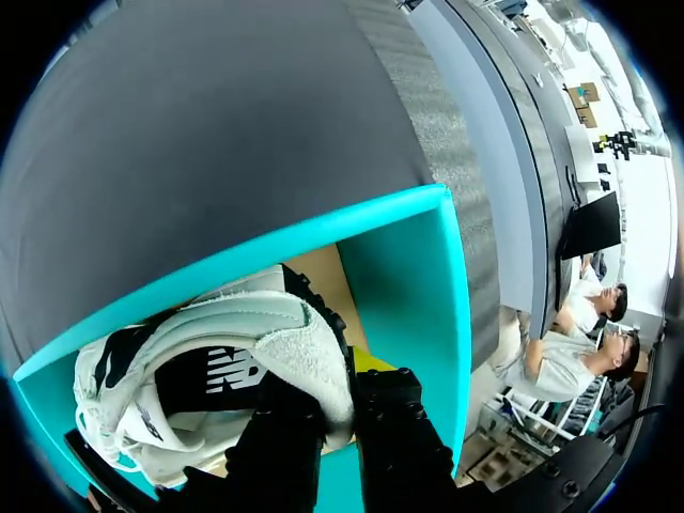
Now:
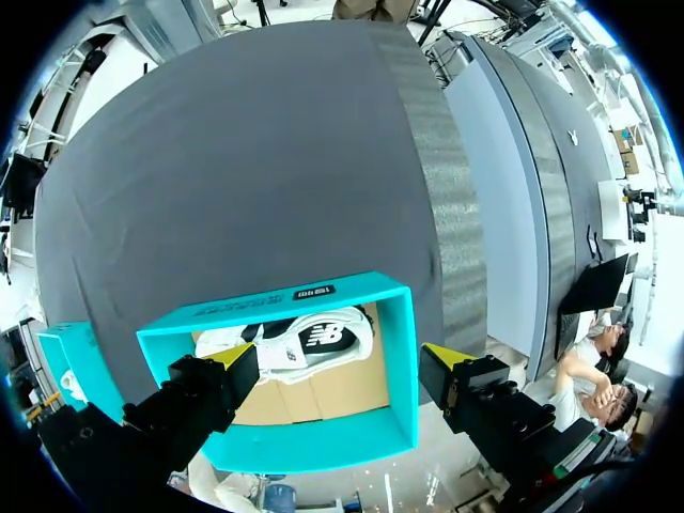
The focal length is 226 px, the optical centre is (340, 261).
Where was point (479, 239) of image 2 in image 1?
[475, 164]
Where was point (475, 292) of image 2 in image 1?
[482, 236]
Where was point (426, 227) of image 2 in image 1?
[406, 139]
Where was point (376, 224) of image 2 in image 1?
[325, 134]
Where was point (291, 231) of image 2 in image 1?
[180, 165]
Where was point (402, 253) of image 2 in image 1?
[375, 178]
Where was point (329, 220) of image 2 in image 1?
[242, 135]
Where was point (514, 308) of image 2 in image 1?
[504, 261]
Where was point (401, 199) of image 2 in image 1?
[360, 99]
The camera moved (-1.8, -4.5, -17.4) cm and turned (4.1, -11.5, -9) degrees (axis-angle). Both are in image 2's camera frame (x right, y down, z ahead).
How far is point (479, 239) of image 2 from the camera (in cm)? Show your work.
Same point in image 1: (475, 164)
Lens distortion: too large to triangulate
Depth by eye ~ 40.8 cm
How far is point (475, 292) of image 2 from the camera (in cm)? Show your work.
Same point in image 1: (482, 236)
Lens distortion: too large to triangulate
Depth by eye ~ 41.6 cm
